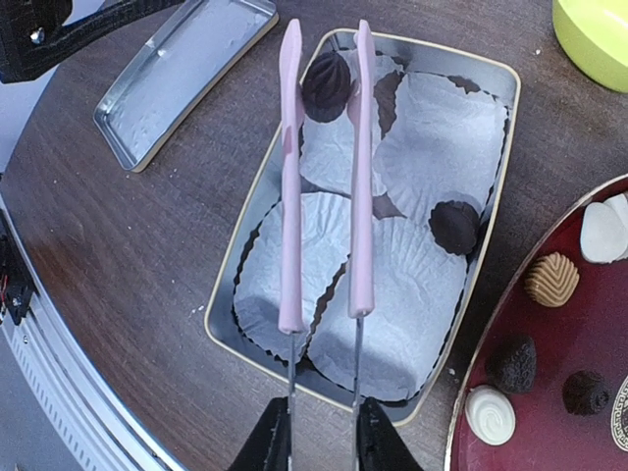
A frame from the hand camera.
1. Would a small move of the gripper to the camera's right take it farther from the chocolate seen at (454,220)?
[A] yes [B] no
B
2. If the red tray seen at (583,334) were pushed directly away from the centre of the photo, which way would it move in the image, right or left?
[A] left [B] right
B
